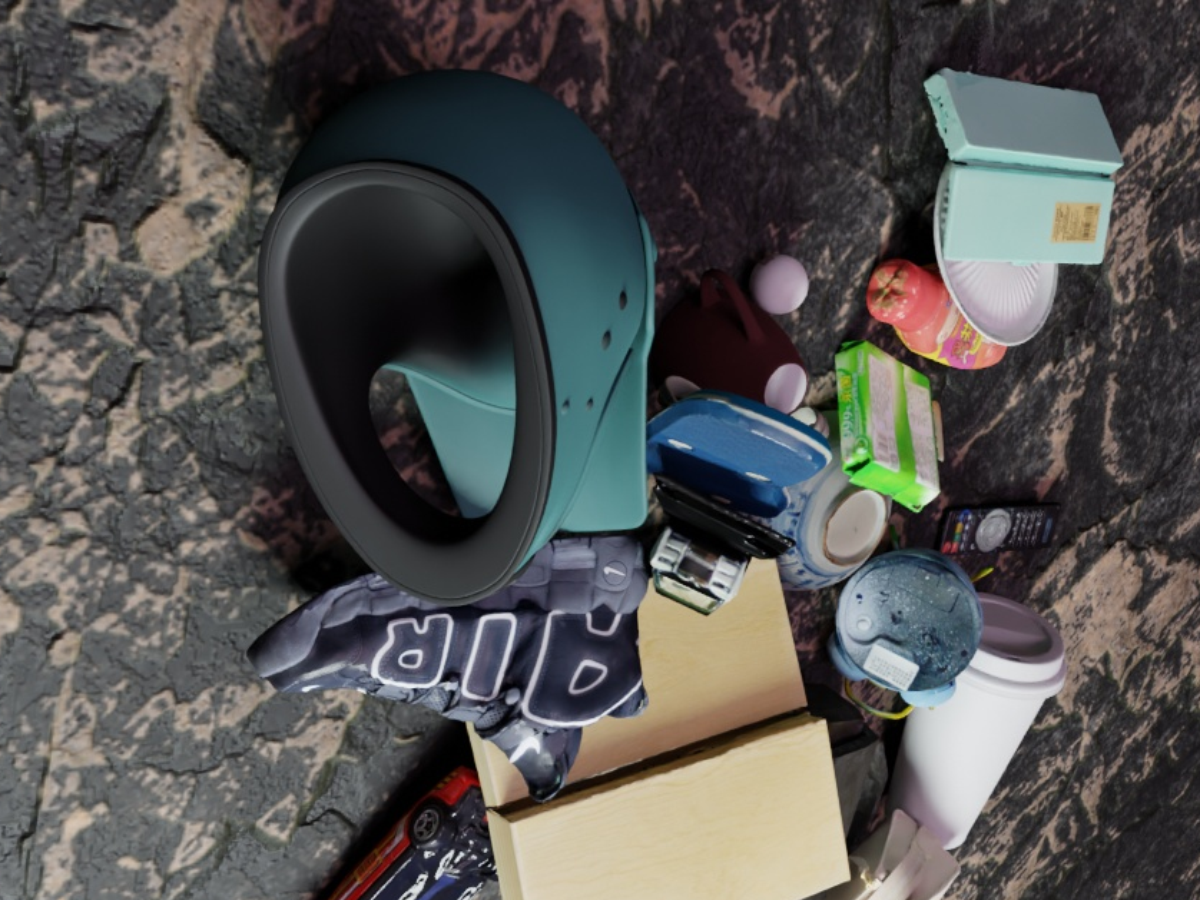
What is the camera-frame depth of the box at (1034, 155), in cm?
97.6
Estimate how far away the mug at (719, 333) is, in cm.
86.1
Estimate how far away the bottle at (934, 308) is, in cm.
99.8
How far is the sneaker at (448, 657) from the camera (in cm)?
78.3
